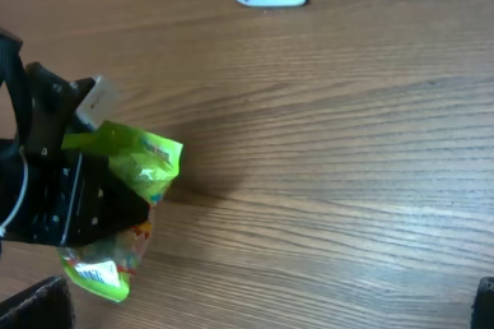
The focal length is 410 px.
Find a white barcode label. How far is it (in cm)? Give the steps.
Position in the image: (99, 272)
Endpoints: (79, 274), (117, 274)
Apparent size = 117 - 79 = 38 px
Physical size ~ 3.0 cm
Depth = focal length * physical size / apparent size = 410 * 3.0 / 38 = 32.4 cm
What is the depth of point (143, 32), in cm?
54.9
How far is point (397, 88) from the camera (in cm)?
39.3
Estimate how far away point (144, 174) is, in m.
0.334
